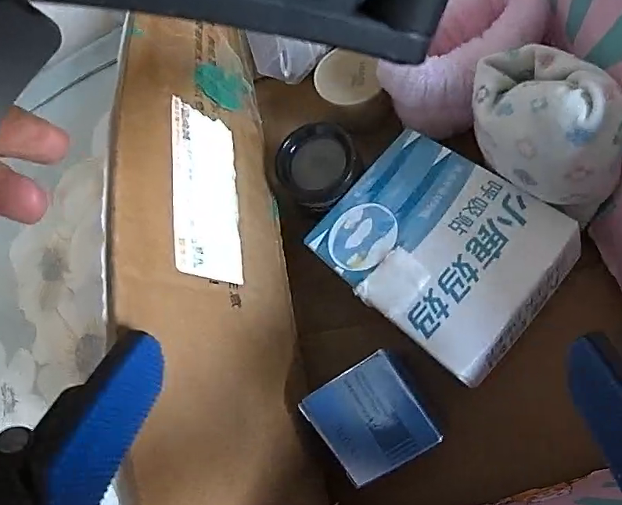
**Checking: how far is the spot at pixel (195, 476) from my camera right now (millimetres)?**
121 mm

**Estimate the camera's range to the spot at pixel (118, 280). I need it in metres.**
0.122 m

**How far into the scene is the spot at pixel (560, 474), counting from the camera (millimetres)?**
146 mm

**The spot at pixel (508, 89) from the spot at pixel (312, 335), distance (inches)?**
4.7 in

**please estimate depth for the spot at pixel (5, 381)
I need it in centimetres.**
26.3 cm

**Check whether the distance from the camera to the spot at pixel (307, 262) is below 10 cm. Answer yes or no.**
no

